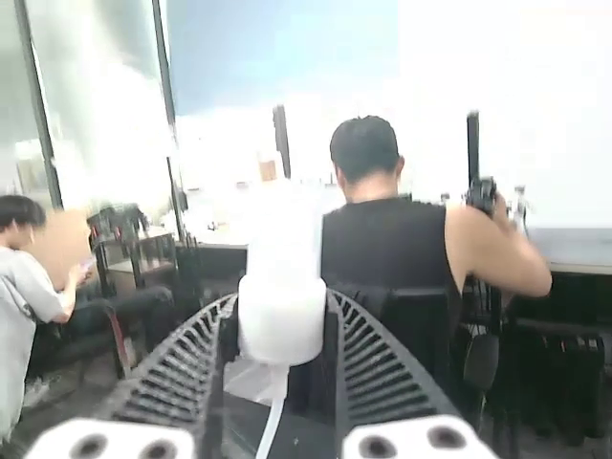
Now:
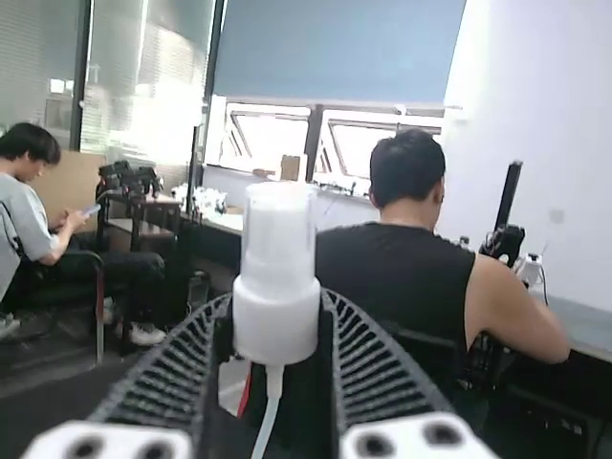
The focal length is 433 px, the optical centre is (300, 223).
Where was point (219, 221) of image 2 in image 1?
[214, 240]
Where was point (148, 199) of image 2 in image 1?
[141, 236]
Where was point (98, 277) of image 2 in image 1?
[113, 322]
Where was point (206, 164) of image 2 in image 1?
[187, 190]
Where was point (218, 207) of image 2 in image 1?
[209, 227]
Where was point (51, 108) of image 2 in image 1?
[24, 172]
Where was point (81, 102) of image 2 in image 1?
[52, 160]
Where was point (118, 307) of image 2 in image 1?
[138, 344]
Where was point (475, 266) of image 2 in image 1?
[450, 219]
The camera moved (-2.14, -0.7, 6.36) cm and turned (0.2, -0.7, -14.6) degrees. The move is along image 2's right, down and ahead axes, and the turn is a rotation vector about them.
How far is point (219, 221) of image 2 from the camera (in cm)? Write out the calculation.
Same point in image 1: (214, 240)
Lens distortion: small
With the camera's turn undone = (214, 240) rotated by (-0.2, 0.7, 14.6) degrees = (218, 220)
Shift in x = 218 − 219 = -1 px, too small to triangulate
Estimated depth ≈ 219.7 cm
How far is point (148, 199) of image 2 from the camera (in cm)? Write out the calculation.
Same point in image 1: (141, 236)
Lens distortion: small
With the camera's turn undone = (141, 236) rotated by (-0.2, 0.7, 14.6) degrees = (149, 198)
Shift in x = 149 − 148 = 1 px, too small to triangulate
Estimated depth ≈ 221.2 cm
